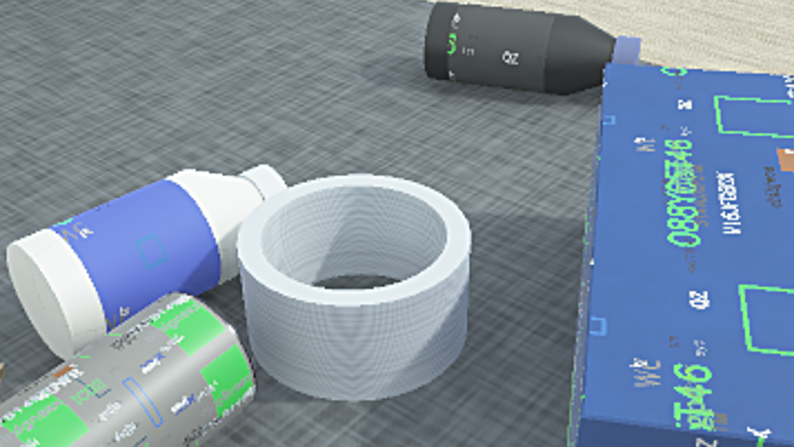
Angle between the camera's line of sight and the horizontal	33°
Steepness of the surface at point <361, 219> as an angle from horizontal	90°
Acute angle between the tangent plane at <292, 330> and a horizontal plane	90°
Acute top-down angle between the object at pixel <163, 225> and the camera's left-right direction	43°
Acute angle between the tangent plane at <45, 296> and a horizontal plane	88°
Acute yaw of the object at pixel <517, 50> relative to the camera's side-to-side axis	18°
